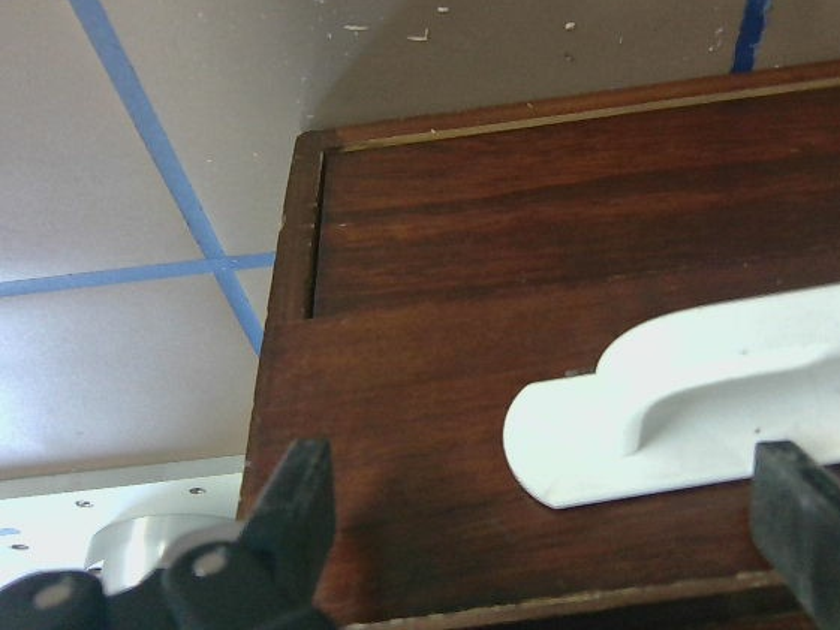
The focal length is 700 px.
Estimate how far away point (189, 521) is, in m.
0.510
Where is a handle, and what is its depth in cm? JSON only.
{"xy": [750, 391], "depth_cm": 15.5}
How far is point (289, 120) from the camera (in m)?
0.283
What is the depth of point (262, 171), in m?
0.301
